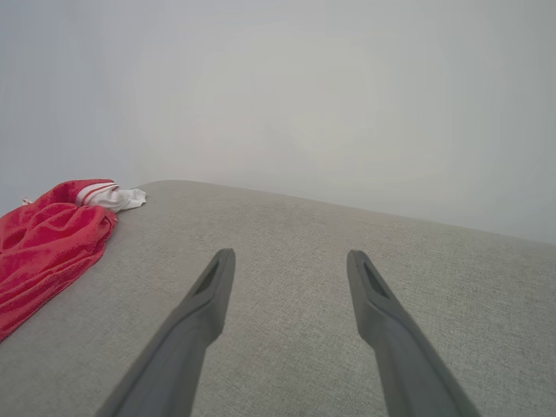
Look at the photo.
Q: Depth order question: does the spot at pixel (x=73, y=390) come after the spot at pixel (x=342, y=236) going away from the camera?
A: no
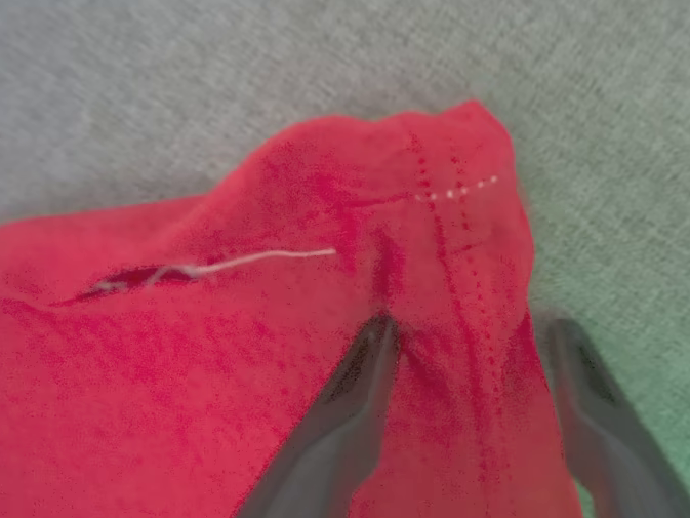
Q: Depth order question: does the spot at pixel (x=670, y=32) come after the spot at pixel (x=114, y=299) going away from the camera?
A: no
